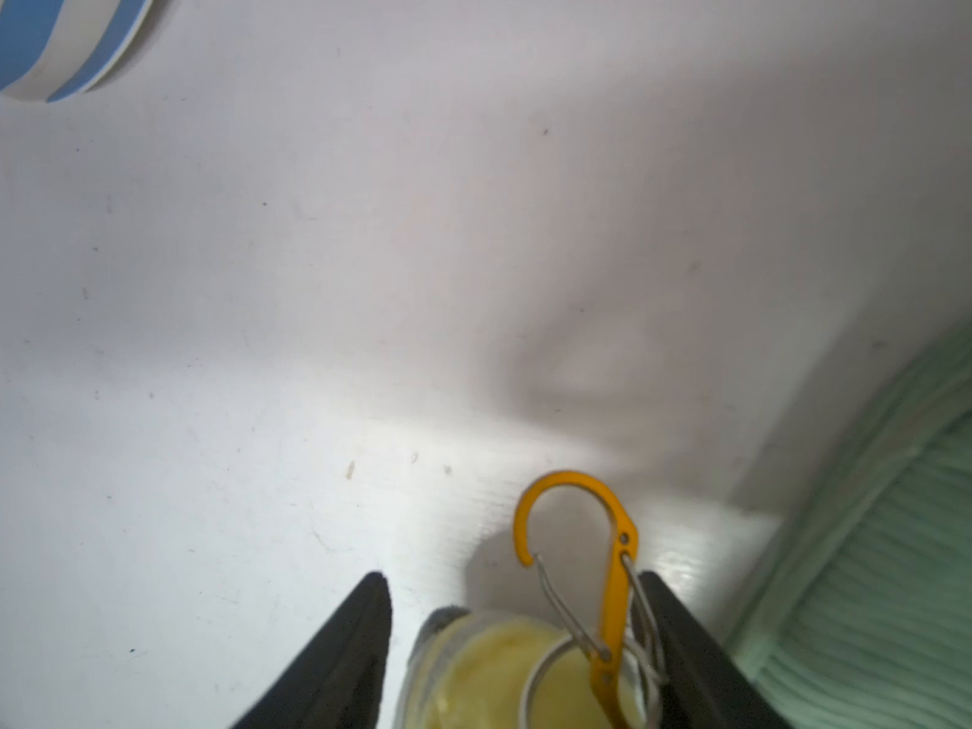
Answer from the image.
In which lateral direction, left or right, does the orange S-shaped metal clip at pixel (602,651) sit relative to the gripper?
Right

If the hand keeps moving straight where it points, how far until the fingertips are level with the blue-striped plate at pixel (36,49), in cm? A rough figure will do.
~15cm

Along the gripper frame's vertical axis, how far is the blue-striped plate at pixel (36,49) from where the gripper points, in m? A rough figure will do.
Up by 0.12m

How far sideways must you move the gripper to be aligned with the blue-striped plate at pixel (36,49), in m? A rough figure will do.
Left by 0.21m

